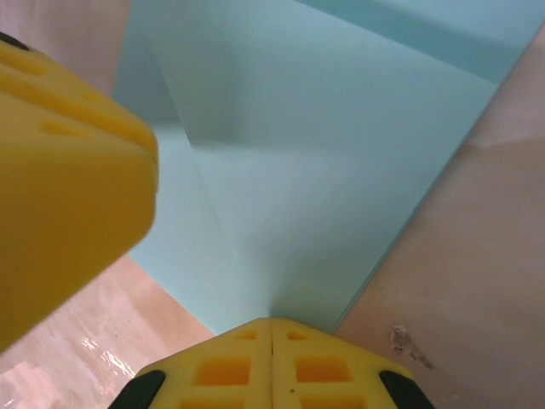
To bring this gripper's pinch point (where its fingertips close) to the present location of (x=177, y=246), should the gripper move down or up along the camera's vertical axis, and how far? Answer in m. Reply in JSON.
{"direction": "up", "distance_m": 0.023}

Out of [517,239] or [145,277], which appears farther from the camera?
[145,277]

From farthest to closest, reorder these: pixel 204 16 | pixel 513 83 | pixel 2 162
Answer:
pixel 204 16 → pixel 513 83 → pixel 2 162

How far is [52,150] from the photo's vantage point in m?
0.04

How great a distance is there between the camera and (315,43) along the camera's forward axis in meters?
0.07

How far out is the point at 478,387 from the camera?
0.07 metres

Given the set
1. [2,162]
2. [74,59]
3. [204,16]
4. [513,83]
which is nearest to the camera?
[2,162]

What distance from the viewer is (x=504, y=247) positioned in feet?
0.21

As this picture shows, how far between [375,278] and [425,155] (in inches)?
1.17

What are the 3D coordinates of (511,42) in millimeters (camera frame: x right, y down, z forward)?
(42, -29, 58)

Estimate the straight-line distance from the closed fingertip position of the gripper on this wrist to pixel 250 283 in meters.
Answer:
0.02

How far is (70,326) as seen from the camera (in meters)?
0.15

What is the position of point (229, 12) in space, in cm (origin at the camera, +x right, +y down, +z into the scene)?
(-1.1, -4.9, 8.3)

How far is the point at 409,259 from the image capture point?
0.240 ft

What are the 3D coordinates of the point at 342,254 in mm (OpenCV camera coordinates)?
(17, 11, 81)

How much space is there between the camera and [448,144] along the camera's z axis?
6.6 cm

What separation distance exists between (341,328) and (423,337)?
0.02 m

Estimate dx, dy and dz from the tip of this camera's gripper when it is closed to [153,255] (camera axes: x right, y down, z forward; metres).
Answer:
(-0.042, -0.019, 0.023)

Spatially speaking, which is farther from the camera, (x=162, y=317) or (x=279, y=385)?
(x=162, y=317)

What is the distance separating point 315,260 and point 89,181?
56mm

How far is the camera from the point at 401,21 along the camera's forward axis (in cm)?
6.5

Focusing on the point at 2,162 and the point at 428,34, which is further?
the point at 428,34

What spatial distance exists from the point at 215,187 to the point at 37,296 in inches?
2.30

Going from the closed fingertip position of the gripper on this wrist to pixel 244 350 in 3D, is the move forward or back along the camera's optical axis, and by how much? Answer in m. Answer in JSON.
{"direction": "back", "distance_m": 0.022}

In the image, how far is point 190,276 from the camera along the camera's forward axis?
0.359 feet

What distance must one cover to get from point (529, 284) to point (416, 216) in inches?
0.93
